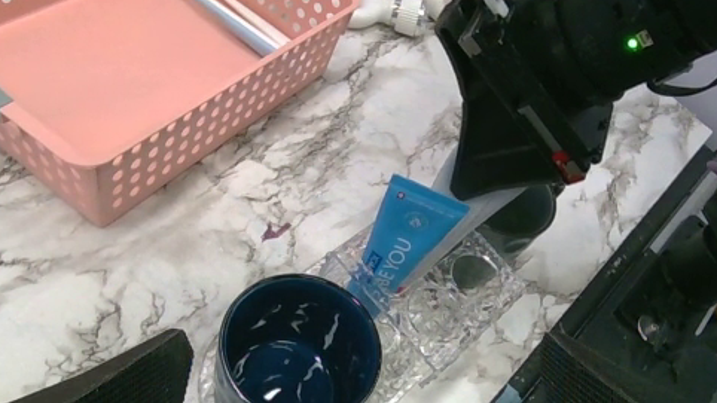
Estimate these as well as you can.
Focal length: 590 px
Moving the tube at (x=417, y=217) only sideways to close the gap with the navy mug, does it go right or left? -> left
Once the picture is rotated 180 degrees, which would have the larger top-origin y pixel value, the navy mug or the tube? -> the tube
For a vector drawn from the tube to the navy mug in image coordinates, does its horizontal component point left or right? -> left
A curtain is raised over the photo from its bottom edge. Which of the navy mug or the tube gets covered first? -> the navy mug
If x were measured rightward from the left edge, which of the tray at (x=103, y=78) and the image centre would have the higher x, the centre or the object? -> the centre
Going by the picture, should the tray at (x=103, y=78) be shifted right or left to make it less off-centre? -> right
